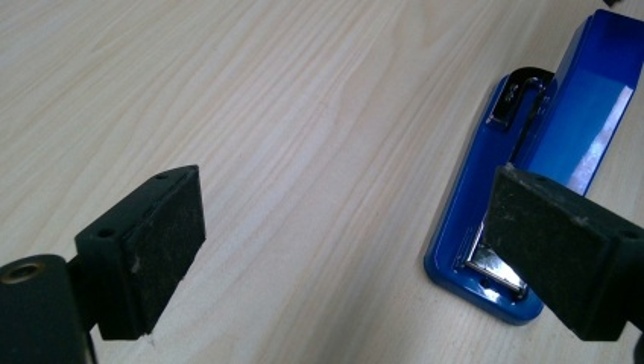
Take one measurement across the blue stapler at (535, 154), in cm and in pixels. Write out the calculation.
True size ≈ 5.6 cm
Edge pixels: (478, 130), (591, 178)
Size in pixels = √((591 − 478)² + (178 − 130)²) = 123 px
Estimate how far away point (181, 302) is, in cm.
14.9
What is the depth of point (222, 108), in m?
0.20
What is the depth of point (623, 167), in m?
0.17
